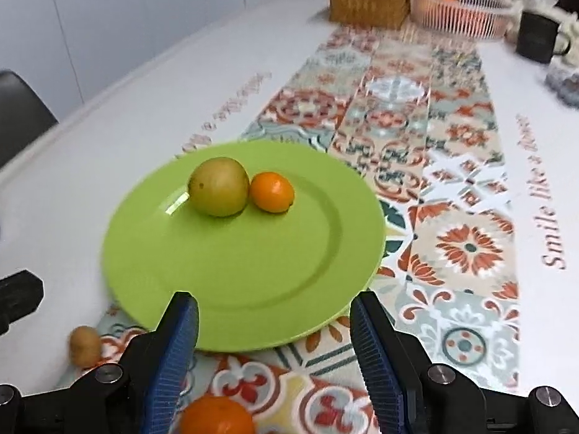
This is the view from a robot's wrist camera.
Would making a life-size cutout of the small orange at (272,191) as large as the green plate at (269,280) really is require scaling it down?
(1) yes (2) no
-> (2) no
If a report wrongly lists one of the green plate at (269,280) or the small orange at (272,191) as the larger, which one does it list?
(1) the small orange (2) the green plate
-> (1) the small orange
